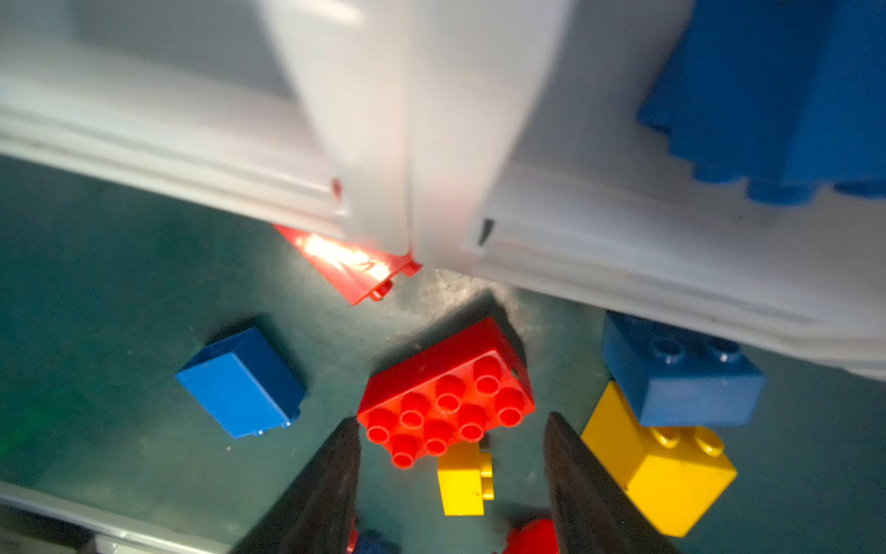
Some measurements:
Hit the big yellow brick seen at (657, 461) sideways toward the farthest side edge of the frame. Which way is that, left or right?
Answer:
left
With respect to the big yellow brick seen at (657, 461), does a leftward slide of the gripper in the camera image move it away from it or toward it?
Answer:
away from it
